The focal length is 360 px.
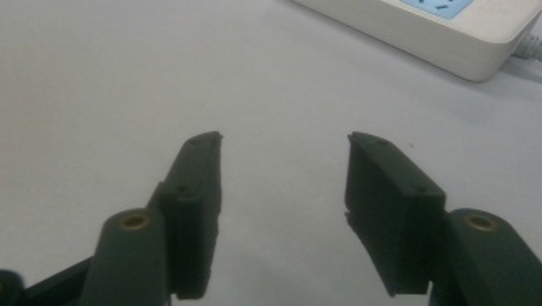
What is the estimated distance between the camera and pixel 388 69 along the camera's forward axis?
0.231 m

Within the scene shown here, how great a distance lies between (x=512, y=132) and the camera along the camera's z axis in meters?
0.198

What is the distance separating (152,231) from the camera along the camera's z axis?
0.065m

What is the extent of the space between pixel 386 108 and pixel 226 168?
9.7cm

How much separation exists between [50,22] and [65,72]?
71mm

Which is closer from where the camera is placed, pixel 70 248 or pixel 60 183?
pixel 70 248

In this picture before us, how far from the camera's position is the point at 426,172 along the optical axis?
0.594 ft

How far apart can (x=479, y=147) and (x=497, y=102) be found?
4.0cm

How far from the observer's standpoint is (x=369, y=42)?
0.815 feet

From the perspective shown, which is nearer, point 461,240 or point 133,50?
point 461,240

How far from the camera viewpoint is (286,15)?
10.61 inches

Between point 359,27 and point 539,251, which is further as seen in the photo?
point 359,27

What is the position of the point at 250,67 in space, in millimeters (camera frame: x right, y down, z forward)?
(-14, -55, 231)

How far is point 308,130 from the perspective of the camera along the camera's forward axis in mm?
197

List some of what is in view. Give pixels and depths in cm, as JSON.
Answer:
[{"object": "power strip", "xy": [409, 7], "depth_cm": 22.1}]

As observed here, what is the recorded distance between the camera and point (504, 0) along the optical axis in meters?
0.225

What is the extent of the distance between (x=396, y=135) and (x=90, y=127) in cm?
16.8

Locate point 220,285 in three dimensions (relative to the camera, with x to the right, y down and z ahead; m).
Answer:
(-0.020, 0.053, 0.145)
